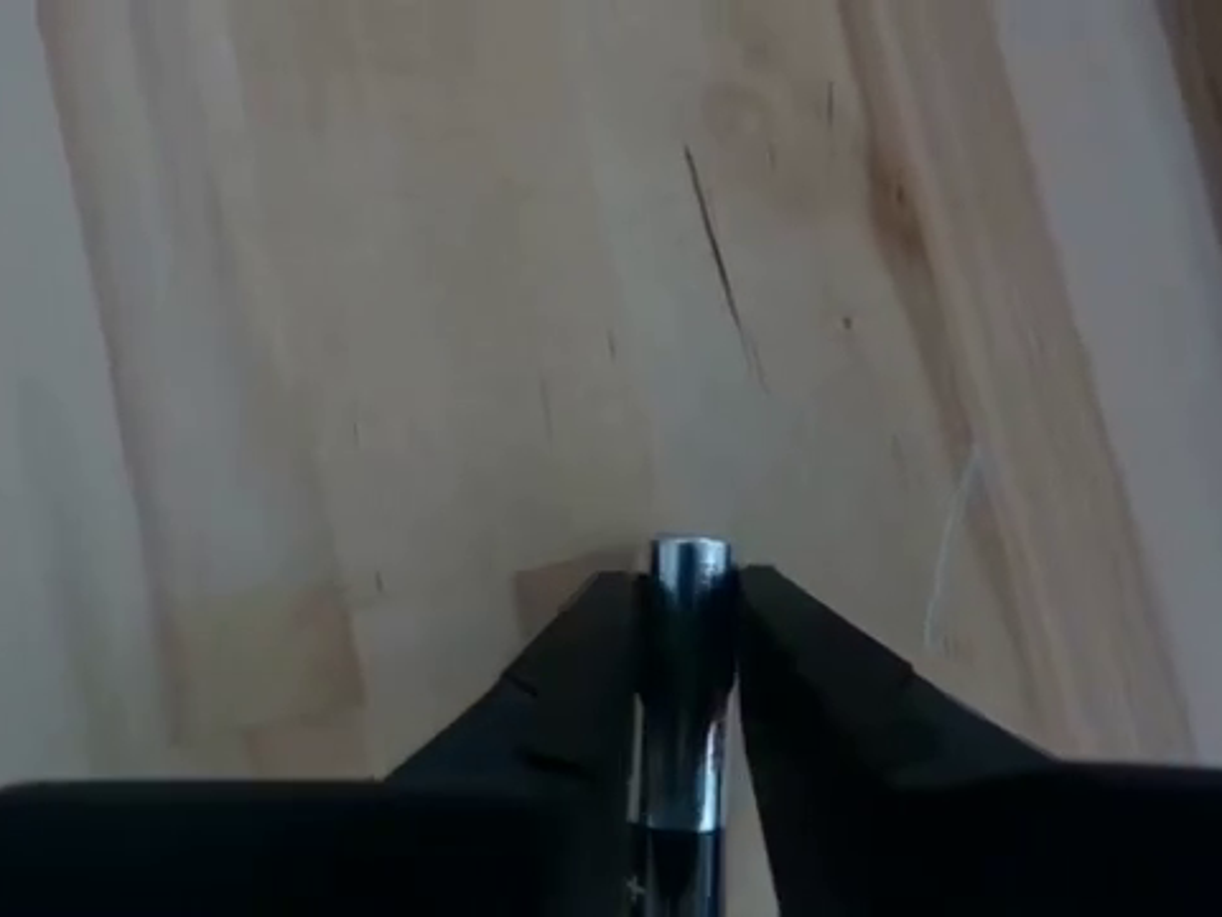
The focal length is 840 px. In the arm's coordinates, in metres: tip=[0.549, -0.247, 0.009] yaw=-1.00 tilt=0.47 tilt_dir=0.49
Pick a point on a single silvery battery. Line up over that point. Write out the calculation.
Single silvery battery: at (686, 668)
Spot straight below the gripper: (663, 605)
Gap right in the picture ~ 0.002 m
Gap up in the picture ~ -0.007 m
Picture right, in the arm's axes = (cos(yaw), sin(yaw)) = (cos(-1.00), sin(-1.00)) = (0.540, -0.841)
Picture up, in the arm's axes = (-sin(yaw), cos(yaw)) = (0.841, 0.540)
Move = gap right * picture right + gap up * picture up = 0.002 * (0.540, -0.841) + (-0.007) * (0.841, 0.540) = (-0.005, -0.005) m
Target = tip + move = (0.549, -0.247) + (-0.005, -0.005) = (0.544, -0.252) m
Length of the move = sqrt((-0.005)**2 + (-0.005)**2) = 0.007 m
Lined up already (within 0.02 m)? 0.007 < 0.02, so yes
